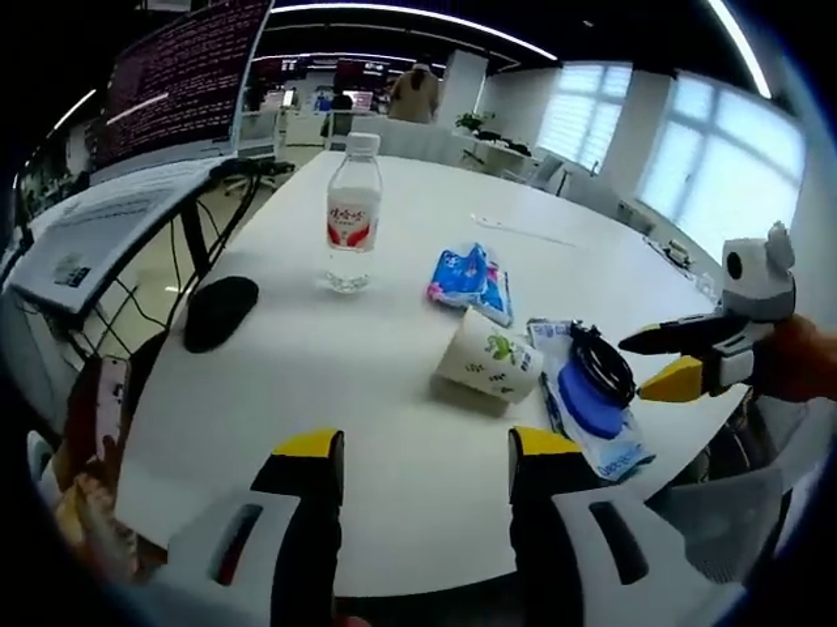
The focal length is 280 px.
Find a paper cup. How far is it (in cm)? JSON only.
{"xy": [491, 362], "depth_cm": 21.1}
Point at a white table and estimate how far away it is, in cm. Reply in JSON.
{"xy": [392, 431], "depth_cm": 20.0}
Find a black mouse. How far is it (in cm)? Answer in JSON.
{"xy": [219, 311], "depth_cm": 21.6}
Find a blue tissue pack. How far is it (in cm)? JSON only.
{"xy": [468, 278], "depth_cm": 36.6}
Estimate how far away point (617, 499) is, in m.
0.045
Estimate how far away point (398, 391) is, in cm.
22.9
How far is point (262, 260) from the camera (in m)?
0.320
